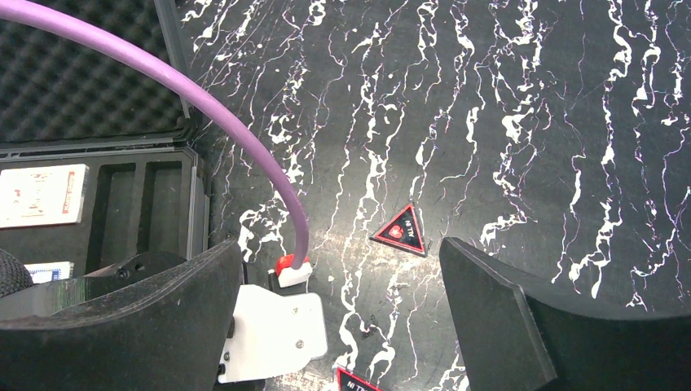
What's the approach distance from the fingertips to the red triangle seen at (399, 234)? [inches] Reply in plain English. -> Approx. 6.0 inches.
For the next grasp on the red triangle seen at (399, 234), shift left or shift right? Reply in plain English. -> It's right for the red triangle seen at (399, 234).
